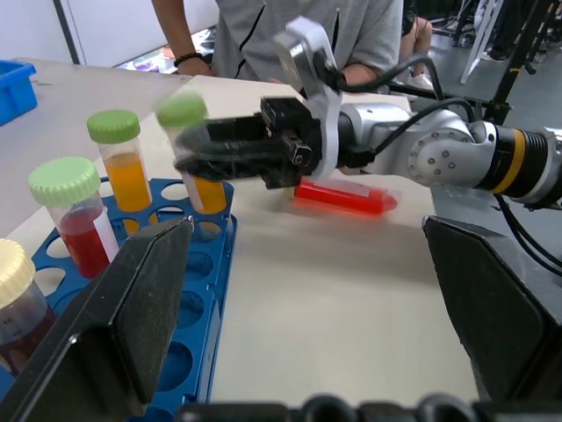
- In this picture, how far from the camera is the surface at [277, 41] (centimetres)?
- 24.1 cm
- The surface at [203, 105] is how far from the camera (centimetres)?
- 23.1 cm
- In this picture, how far from the camera is the surface at [433, 141] (centimetres)?
- 27.0 cm
- Report the depth value at the surface at [377, 233]. Report lengths in centimetres.
- 32.6 cm
- Give the depth of the surface at [436, 132] relative to the camera. Report lengths in centimetres.
- 26.7 cm
- Tell me the distance between the camera and the surface at [168, 250]. Report lengths in centimetres.
- 8.3 cm
- Estimate the real-world distance between the surface at [277, 41] and the surface at [433, 141]. Report lengths in centimetres.
- 14.1 cm
- please estimate depth for the surface at [18, 258]
Report lengths in centimetres.
- 14.2 cm
